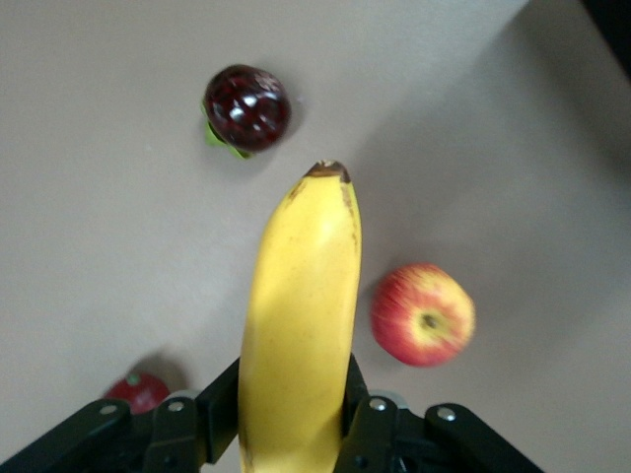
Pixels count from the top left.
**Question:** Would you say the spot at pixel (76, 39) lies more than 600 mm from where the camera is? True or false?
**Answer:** False

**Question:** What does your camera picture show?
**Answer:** It shows a yellow banana at the black gripper, with a red and yellow apple, a dark glossy round fruit and a small red round item on a pale grey surface.

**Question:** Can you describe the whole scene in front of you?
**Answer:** A plain, pale grey surface holds a few fruit-like items, spread apart from each other. A yellow banana stands out in the middle between black gripper parts, with a red and yellow apple to its right, a dark shiny round fruit with green leaves above, and a small red round item at the lower left. Soft shadows fall across the right side, and a black area shows in the top right corner.

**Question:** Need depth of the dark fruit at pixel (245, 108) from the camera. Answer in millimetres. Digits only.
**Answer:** 253

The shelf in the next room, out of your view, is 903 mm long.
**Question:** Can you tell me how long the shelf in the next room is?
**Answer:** The shelf in the next room is 903 mm long.

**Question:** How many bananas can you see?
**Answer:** Just one

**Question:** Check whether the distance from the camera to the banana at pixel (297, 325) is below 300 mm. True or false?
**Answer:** True

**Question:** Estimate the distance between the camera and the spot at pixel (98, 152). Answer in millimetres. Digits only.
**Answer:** 308

